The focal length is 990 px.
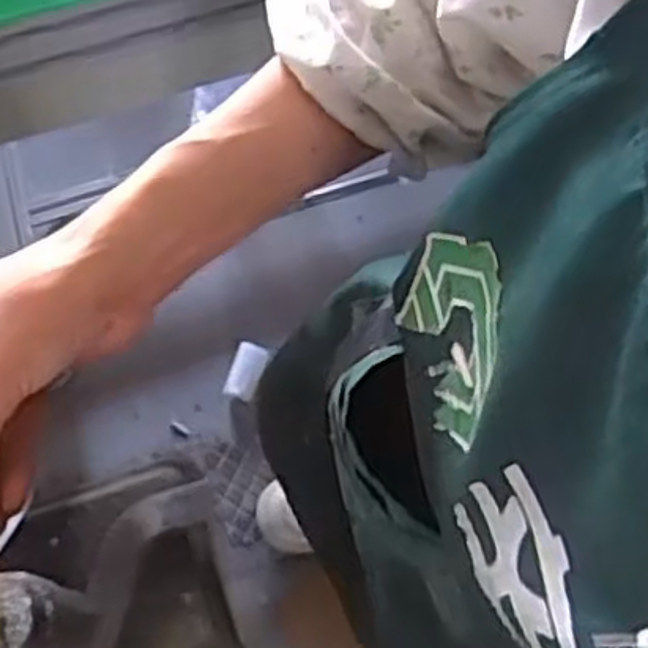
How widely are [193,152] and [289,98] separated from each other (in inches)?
1.80

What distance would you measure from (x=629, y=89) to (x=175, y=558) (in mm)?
1169

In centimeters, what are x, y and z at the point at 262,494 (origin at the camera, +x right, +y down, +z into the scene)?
(-8.0, 21.8, 132.8)

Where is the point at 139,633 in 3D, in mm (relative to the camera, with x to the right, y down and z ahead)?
(-224, 371, 1261)

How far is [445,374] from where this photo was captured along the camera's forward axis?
0.376 meters

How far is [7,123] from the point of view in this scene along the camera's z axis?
873mm

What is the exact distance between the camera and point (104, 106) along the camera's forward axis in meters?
0.887

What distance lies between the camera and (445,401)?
0.375 meters

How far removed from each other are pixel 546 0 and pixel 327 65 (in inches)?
3.61

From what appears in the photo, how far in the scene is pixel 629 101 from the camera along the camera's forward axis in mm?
257

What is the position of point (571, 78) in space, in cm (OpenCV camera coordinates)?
(7.2, -7.2, 28.2)

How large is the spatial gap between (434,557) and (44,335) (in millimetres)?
233

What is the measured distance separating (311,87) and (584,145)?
0.504 feet

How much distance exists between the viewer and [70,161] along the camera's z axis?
142.1 cm

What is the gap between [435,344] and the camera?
1.250 ft

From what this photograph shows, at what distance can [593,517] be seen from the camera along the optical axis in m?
0.288

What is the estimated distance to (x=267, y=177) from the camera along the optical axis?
40.8 cm
